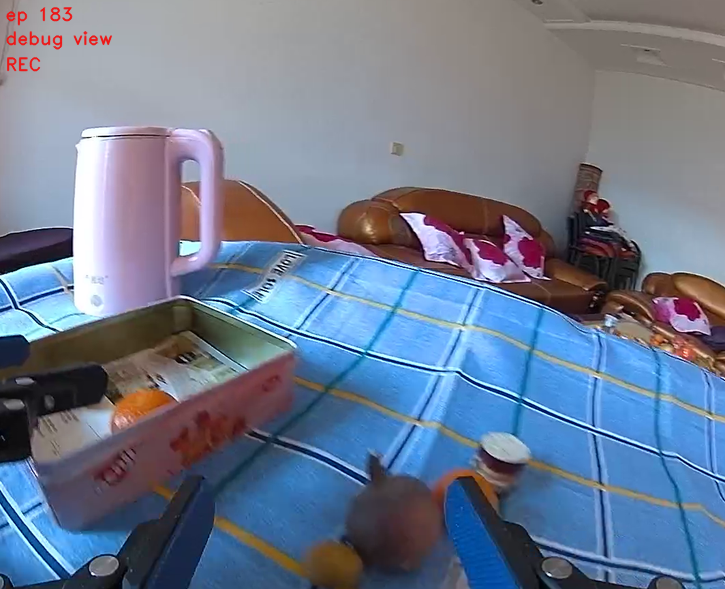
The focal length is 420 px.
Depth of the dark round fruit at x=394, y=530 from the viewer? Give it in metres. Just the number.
0.16
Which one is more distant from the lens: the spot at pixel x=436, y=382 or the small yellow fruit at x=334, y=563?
spot at pixel x=436, y=382
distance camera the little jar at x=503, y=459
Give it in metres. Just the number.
0.23
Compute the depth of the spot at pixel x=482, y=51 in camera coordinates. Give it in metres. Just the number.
2.95
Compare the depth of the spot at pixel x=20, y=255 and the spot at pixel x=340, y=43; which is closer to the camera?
spot at pixel x=20, y=255
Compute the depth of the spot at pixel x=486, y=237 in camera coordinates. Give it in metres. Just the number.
3.00
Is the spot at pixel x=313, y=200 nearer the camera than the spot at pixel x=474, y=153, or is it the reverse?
spot at pixel x=313, y=200
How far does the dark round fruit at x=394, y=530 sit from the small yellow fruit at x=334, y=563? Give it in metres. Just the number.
0.03
